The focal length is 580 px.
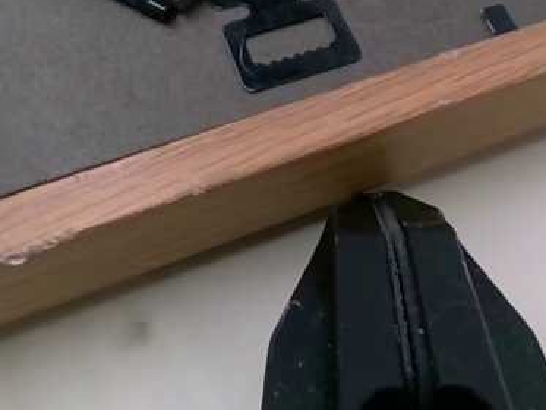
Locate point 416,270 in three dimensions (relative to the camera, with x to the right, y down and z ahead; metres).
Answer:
(0.017, 0.008, 0.068)

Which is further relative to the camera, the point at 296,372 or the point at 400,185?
the point at 400,185

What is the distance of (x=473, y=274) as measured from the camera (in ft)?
0.23

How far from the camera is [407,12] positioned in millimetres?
99

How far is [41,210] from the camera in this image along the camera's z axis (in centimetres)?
8.4

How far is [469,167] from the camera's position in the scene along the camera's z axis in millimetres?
104

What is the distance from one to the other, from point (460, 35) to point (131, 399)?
8.2cm

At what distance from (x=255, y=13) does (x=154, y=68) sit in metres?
0.02

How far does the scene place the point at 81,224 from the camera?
3.26 inches

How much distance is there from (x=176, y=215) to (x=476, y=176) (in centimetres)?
5.5

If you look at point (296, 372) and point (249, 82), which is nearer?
point (296, 372)

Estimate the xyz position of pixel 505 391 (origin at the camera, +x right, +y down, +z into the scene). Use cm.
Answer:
(2.3, 1.9, 5.8)

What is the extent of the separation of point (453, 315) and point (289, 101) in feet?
0.14

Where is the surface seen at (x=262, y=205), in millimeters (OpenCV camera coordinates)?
(-1, 0, 90)

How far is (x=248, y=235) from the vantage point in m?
0.10

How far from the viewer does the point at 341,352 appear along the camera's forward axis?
0.203 feet

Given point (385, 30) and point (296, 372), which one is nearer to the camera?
point (296, 372)

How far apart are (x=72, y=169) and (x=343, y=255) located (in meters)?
0.04

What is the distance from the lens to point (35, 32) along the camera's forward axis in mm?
104

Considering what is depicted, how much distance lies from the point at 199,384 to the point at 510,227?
62 mm

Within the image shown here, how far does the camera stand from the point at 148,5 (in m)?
0.10
